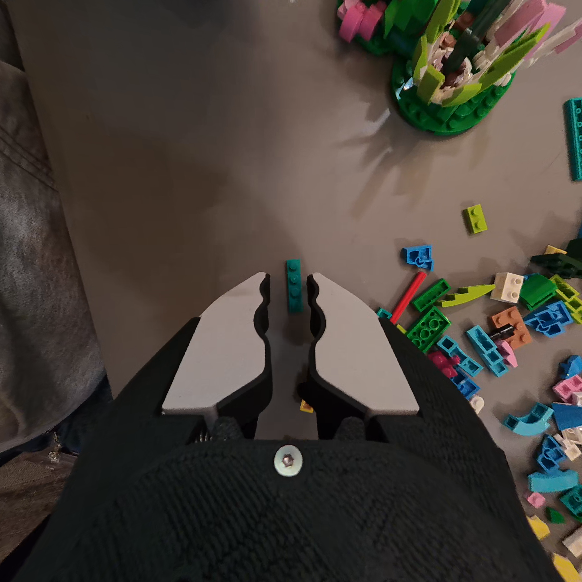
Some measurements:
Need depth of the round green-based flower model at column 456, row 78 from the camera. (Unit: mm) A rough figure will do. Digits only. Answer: 125
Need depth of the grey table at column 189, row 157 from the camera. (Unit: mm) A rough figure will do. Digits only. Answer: 149
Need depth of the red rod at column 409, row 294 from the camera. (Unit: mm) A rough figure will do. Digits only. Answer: 147
